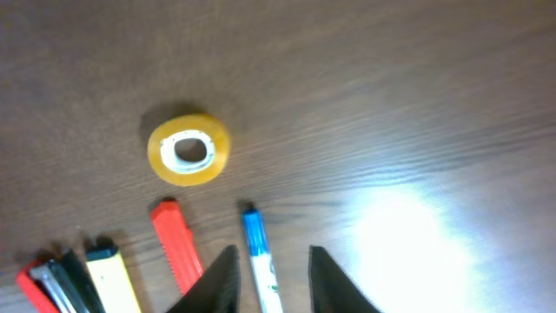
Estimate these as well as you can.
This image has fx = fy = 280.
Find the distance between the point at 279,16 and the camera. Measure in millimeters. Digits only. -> 205
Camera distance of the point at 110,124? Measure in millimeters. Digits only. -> 217
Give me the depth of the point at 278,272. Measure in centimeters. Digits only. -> 25.5
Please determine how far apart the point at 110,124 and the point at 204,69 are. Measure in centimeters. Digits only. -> 8.5
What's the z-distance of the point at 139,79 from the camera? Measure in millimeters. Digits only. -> 211
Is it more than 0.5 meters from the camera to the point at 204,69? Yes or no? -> No.
